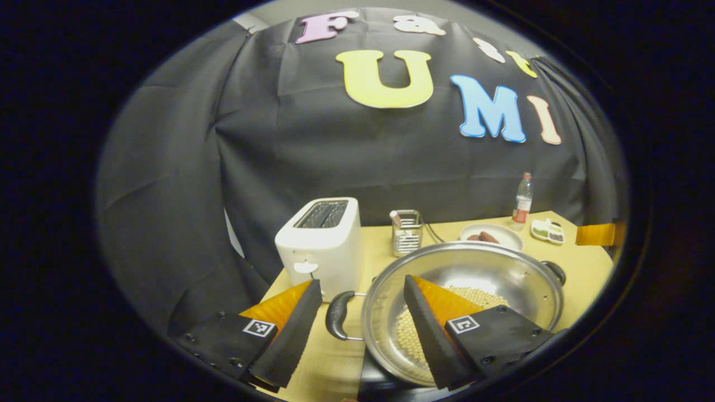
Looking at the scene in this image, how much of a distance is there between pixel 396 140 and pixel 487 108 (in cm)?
43.6

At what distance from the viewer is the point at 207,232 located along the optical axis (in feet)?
1.427

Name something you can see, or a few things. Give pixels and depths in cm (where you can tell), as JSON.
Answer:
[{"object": "steel pot", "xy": [491, 273], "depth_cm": 20.8}, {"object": "white toaster", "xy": [321, 240], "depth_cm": 26.0}, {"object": "dark induction cooktop", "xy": [371, 379]}, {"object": "wire utensil holder", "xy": [406, 231]}]

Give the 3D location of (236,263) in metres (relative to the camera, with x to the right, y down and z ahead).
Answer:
(-0.462, 0.256, 0.528)

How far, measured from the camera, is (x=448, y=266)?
0.240 meters

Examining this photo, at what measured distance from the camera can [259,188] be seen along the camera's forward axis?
22.39 inches

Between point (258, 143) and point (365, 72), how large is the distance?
45.7 centimetres

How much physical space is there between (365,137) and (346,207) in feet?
0.931

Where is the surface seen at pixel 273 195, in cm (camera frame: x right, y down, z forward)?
(-29.7, -3.6, 58.6)

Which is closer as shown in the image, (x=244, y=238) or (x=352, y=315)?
(x=352, y=315)

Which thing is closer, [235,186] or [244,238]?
[235,186]

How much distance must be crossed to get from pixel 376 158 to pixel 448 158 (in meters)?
0.253

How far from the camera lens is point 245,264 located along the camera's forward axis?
0.590 metres

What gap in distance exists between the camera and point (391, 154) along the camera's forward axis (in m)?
0.540

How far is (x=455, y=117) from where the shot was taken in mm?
484

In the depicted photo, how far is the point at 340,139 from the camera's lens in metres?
0.524

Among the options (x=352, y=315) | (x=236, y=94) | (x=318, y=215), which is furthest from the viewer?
(x=236, y=94)

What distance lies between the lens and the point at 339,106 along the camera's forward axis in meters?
0.486
